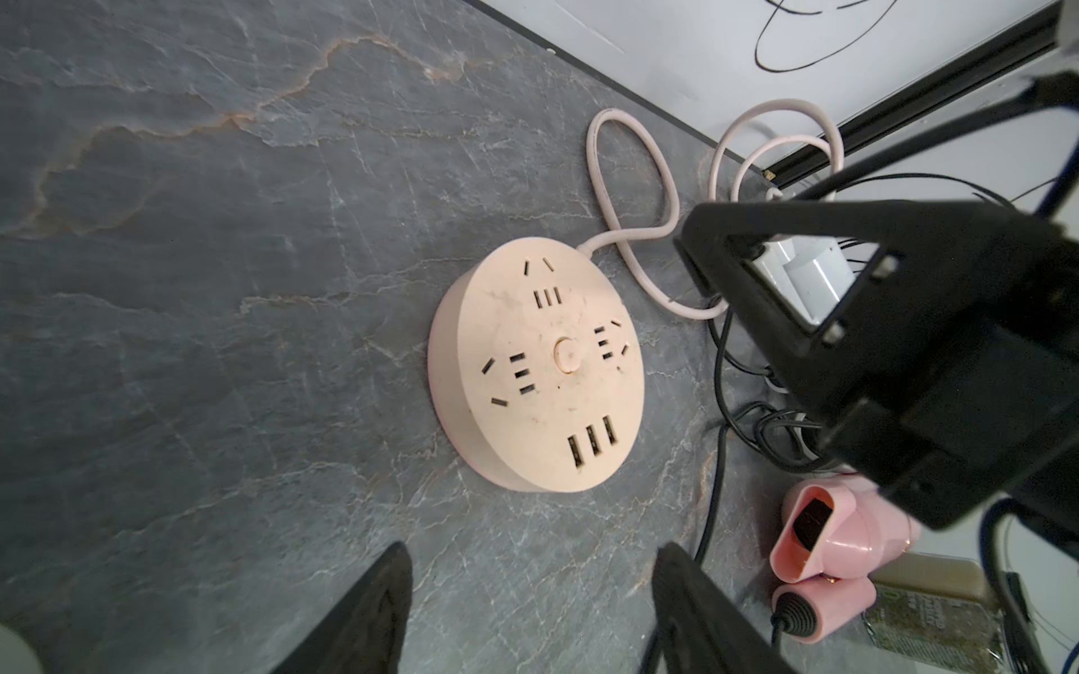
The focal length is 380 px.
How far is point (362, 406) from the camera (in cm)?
14.1
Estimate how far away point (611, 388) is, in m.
0.184
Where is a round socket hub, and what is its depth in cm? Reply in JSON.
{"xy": [538, 374], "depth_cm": 15.8}
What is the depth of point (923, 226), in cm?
9.9
